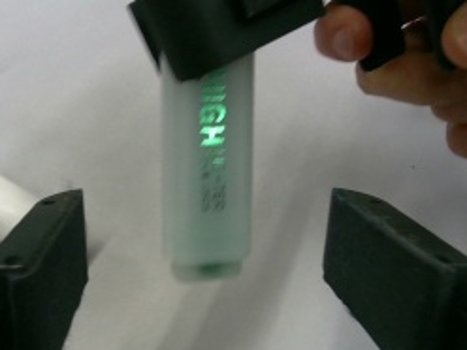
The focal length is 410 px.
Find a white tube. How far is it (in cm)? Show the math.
Pixel: (206, 136)
Edge pixels: (164, 167), (251, 167)
Size in pixels = 251 - 164 = 87 px
Physical size ≈ 2.4 cm
Depth = focal length · physical size / size in pixels = 410 · 2.4 / 87 = 11.3 cm
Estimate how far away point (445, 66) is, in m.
0.11
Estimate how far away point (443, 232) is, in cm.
19.9
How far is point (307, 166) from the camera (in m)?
0.22
